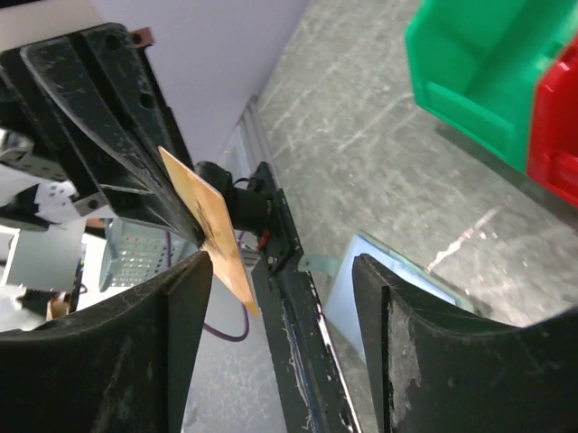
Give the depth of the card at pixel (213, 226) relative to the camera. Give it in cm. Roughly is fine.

16 centimetres

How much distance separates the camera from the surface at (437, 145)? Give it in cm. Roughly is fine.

31 centimetres

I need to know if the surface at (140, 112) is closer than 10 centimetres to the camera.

no

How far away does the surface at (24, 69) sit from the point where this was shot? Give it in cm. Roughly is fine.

17 centimetres

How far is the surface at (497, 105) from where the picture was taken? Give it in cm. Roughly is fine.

27 centimetres

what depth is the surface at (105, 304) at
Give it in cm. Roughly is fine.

9 centimetres

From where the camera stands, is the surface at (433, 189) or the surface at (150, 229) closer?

the surface at (433, 189)

